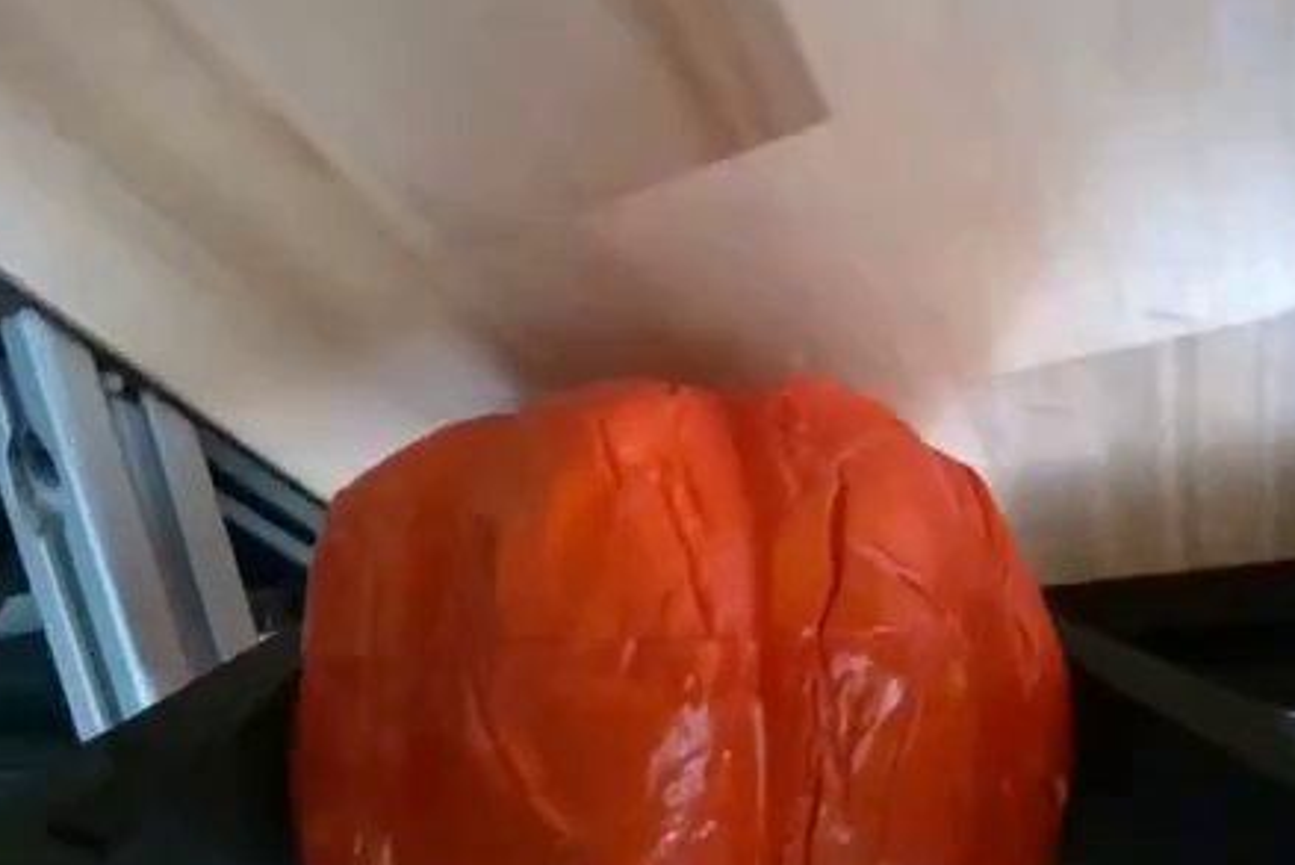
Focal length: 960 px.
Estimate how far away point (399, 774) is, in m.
0.074
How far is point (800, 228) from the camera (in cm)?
9.3
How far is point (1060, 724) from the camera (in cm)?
8.2
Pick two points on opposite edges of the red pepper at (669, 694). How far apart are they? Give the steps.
Real span ≈ 6.5 cm
Opposite edges: (298, 701), (1068, 688)
Span in the image = √((1068 - 298)² + (701 - 688)²) = 770 px
